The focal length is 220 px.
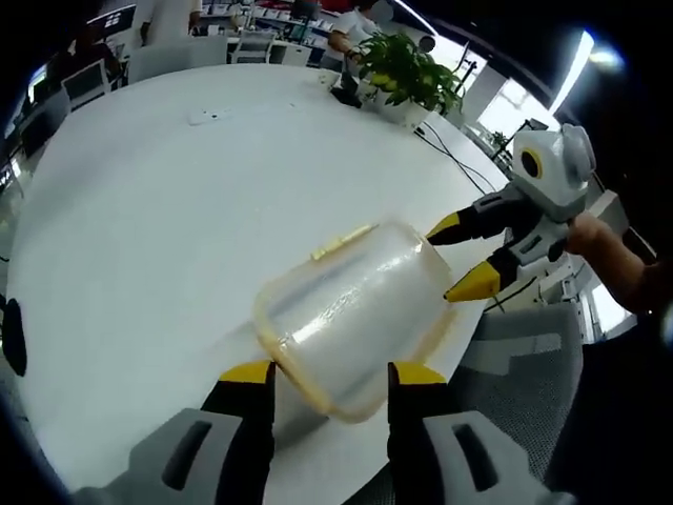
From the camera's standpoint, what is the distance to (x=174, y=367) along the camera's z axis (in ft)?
0.443

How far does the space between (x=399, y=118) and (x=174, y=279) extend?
0.761 meters

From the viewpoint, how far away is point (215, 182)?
0.247 m

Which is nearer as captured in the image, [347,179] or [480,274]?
[480,274]

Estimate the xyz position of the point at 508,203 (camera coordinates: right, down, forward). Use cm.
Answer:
(17.2, -5.5, 16.3)

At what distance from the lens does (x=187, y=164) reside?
246 mm

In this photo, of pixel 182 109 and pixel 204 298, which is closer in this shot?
pixel 204 298

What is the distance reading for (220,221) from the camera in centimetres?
22.3

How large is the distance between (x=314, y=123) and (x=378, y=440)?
0.550 meters

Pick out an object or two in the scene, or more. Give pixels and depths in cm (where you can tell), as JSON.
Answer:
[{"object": "counter", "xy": [158, 210], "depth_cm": 19.7}, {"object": "clear container", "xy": [352, 316]}]

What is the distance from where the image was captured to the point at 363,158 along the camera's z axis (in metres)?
0.405

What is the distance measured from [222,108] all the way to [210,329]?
1.468 feet

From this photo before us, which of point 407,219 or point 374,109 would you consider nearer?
point 407,219

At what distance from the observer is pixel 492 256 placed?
146mm

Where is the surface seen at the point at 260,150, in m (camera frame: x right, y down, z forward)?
(-0.115, -0.173, 0.310)

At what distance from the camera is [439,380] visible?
8.2 centimetres

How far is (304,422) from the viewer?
6.03 inches

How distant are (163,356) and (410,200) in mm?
427
